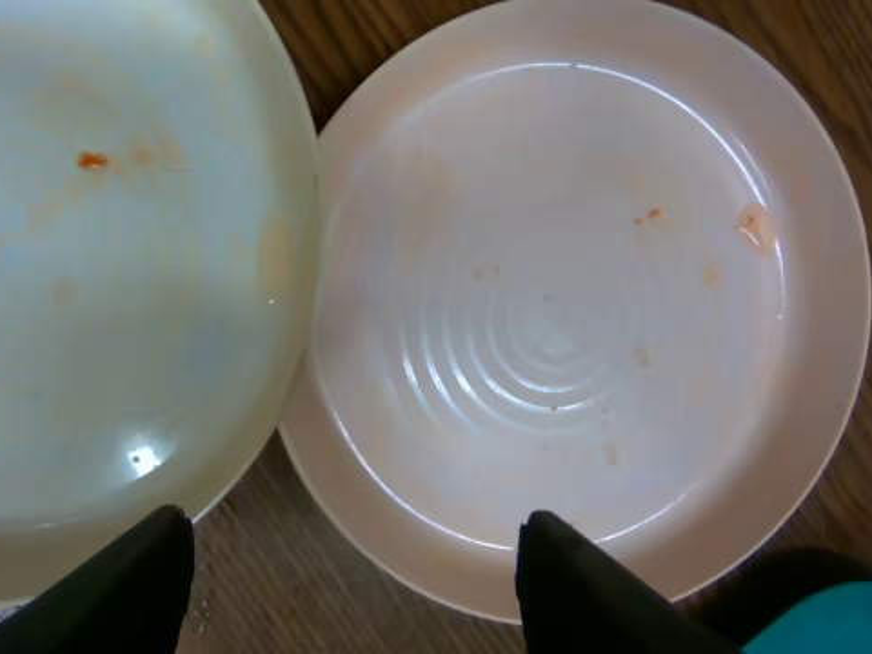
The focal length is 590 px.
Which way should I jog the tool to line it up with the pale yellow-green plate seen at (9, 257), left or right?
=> left
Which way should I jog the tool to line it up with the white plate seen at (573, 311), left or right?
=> right
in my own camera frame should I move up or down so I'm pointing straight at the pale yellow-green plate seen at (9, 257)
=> up
